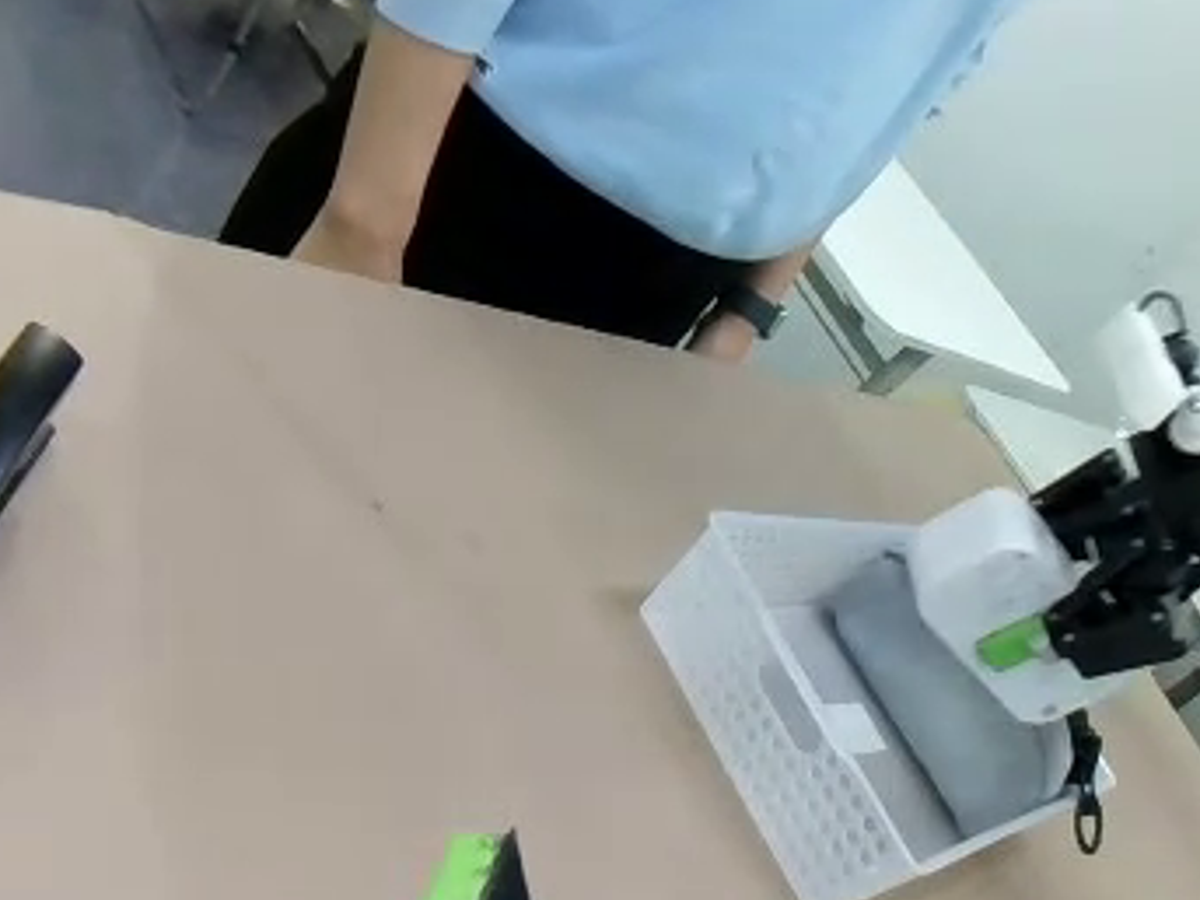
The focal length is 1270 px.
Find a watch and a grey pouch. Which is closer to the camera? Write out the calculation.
Watch: at (736, 299), depth ≈ 103.0 cm
Grey pouch: at (995, 772), depth ≈ 74.5 cm
Compare the depths: 74.5 < 103.0
Closer: grey pouch
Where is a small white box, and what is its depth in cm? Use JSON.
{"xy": [855, 824], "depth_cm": 58.6}
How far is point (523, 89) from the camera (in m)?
0.76
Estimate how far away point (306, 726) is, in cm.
46.2
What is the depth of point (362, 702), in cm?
49.3
